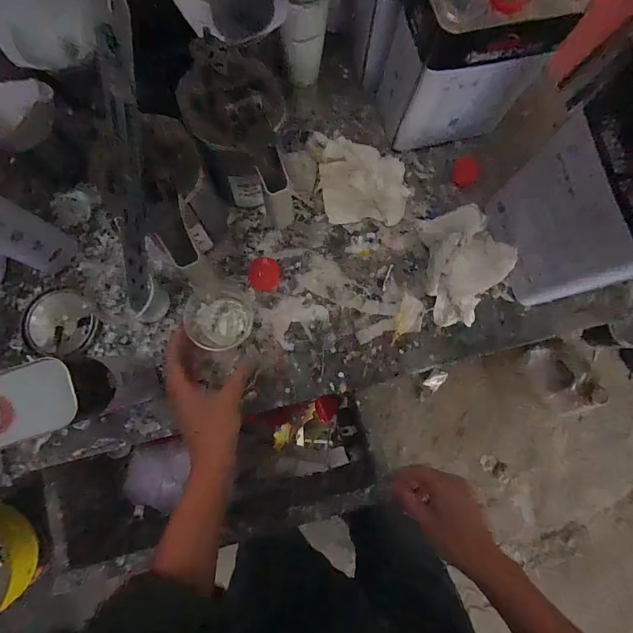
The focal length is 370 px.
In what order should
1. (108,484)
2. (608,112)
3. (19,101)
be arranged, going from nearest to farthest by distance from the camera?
(608,112)
(19,101)
(108,484)

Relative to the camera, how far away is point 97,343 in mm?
476

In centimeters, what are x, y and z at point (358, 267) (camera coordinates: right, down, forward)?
(5.7, -6.8, 50.4)

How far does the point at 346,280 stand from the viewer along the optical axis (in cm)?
50.1

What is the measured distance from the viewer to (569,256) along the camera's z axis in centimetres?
43.1

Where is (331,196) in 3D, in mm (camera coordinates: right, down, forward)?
(21, -166, 507)

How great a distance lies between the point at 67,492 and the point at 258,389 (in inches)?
13.35

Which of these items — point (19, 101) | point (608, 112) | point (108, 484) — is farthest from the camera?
point (108, 484)

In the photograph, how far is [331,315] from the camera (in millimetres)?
495

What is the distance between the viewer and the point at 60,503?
0.53m

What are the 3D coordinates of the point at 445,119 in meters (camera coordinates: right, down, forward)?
(0.171, -0.260, 0.486)

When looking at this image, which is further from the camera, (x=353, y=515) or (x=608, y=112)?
(x=353, y=515)

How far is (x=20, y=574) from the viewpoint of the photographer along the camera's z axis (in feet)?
2.82

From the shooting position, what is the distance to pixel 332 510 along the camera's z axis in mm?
516

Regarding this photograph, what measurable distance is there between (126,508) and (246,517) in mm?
239

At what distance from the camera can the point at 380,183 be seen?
1.631ft

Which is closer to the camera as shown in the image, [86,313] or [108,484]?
[86,313]

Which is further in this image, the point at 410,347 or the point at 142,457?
the point at 142,457

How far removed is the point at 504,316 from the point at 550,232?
0.12 m

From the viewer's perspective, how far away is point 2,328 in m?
0.47

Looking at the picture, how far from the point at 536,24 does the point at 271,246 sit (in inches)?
14.76

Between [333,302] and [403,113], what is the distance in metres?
0.26

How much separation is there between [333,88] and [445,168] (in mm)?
209
